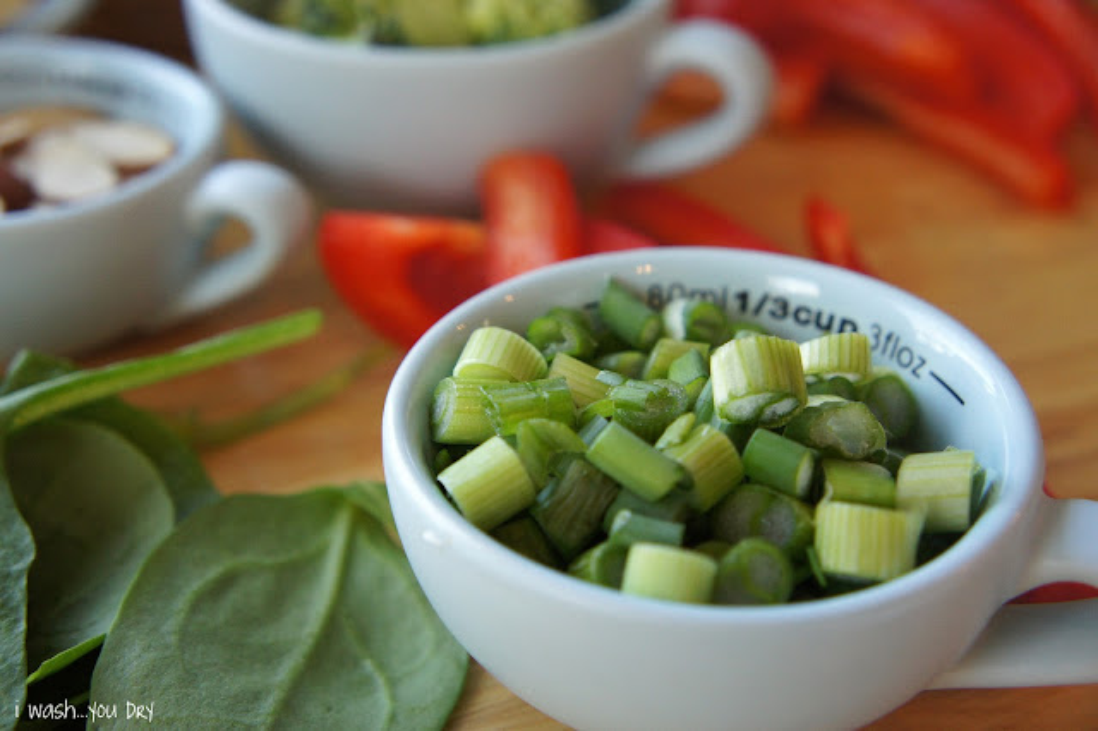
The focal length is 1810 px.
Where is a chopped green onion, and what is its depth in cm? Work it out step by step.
Position in the image: (865, 541)
Edges: (815, 536), (917, 544)
Apparent span = √((917 - 815)² + (544 - 536)²) = 102 px
Physical span ≈ 1.2 cm
Distance = focal length × physical span / apparent span = 1810 × 1.2 / 102 = 21.3 cm
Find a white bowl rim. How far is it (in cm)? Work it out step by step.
Position in the image: (702, 613)
Edges: (388, 448), (1037, 479)
Apparent span = √((1037 - 388)² + (479 - 448)²) = 650 px
Physical span ≈ 7.6 cm
Distance = focal length × physical span / apparent span = 1810 × 7.6 / 650 = 21.2 cm
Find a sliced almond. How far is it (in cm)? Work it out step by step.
Position in the image: (126, 143)
Edges: (69, 129), (170, 153)
Apparent span = √((170 - 69)² + (153 - 129)²) = 104 px
Physical span ≈ 1.8 cm
Distance = focal length × physical span / apparent span = 1810 × 1.8 / 104 = 31.3 cm
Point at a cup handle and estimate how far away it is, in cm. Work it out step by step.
Position in the image: (259, 217)
Edges: (155, 328), (282, 170)
Apparent span = √((282 - 155)² + (328 - 170)²) = 203 px
Physical span ≈ 3.4 cm
Distance = focal length × physical span / apparent span = 1810 × 3.4 / 203 = 30.3 cm
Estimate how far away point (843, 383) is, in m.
0.24
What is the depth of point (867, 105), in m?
0.39
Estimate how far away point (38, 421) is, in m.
0.27
